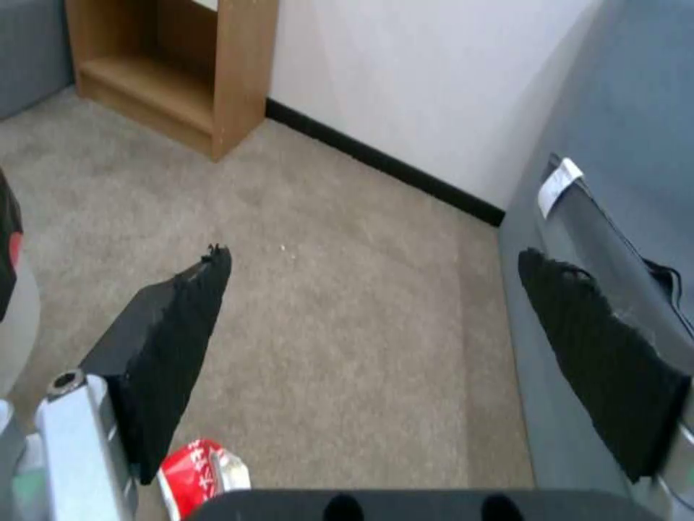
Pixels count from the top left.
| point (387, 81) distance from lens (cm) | 107.5 |
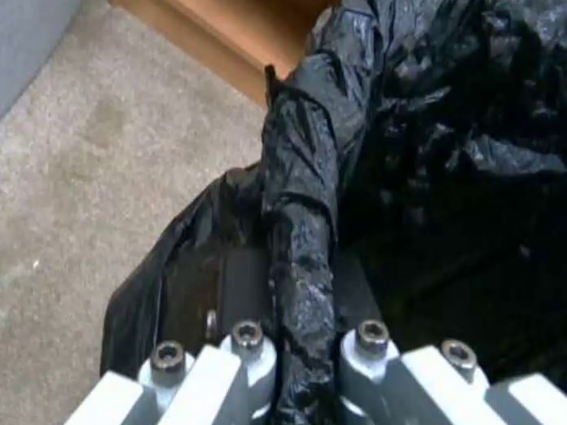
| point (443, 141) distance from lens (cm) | 19.3 |
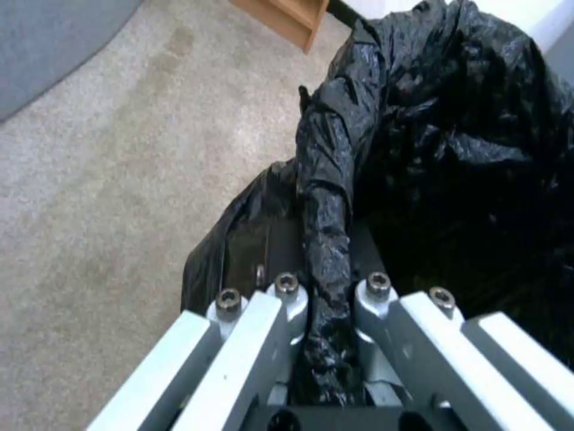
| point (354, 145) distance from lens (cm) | 11.8 |
